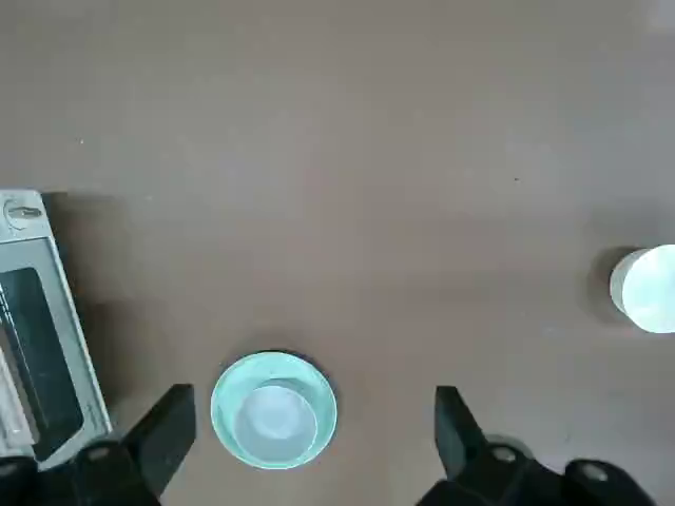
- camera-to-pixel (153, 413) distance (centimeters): 11.8
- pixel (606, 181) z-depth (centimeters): 56.4
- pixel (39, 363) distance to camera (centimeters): 49.4
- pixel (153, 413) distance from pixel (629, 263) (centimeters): 62.4
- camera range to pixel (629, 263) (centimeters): 55.1
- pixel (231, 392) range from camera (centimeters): 61.0
